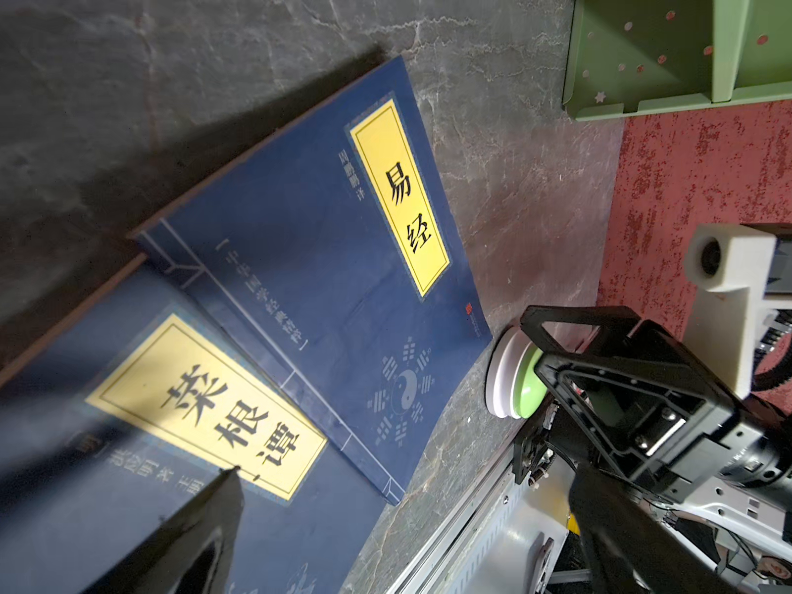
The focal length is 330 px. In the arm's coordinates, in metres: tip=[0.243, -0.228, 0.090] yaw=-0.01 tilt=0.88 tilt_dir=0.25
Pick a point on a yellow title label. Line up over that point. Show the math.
Yellow title label: pixel (177, 388)
Spot straight below the gripper: (283, 395)
Error right in the picture ≈ -0.034 m
Error up in the picture ≈ 0.017 m
Picture right, in the arm's axes = (cos(yaw), sin(yaw)) = (cos(-0.01), sin(-0.01)) = (1.000, -0.010)
Picture up, in the arm's axes = (-sin(yaw), cos(yaw)) = (0.010, 1.000)
Move = error right × picture right + error up × picture up = -0.034 × (1.000, -0.010) + 0.017 × (0.010, 1.000) = (-0.034, 0.017) m
New position = tip + move = (0.243, -0.228) + (-0.034, 0.017) = (0.209, -0.211) m
Distance to move = √((-0.034)² + 0.017²) = 0.038 m
Lined up before the move (within 0.02 m)? 0.038 ≥ 0.02, so no
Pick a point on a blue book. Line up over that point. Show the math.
Blue book: pixel (313, 246)
Spot straight below the gripper: (283, 395)
Error right in the picture ≈ 0.020 m
Error up in the picture ≈ 0.055 m
Picture right, in the arm's axes = (cos(yaw), sin(yaw)) = (cos(-0.01), sin(-0.01)) = (1.000, -0.010)
Picture up, in the arm's axes = (-sin(yaw), cos(yaw)) = (0.010, 1.000)
Move = error right × picture right + error up × picture up = 0.020 × (1.000, -0.010) + 0.055 × (0.010, 1.000) = (0.021, 0.055) m
New position = tip + move = (0.243, -0.228) + (0.021, 0.055) = (0.264, -0.173) m
Distance to move = √(0.021² + 0.055²) = 0.059 m
Lined up before the move (within 0.02 m)? 0.059 ≥ 0.02, so no
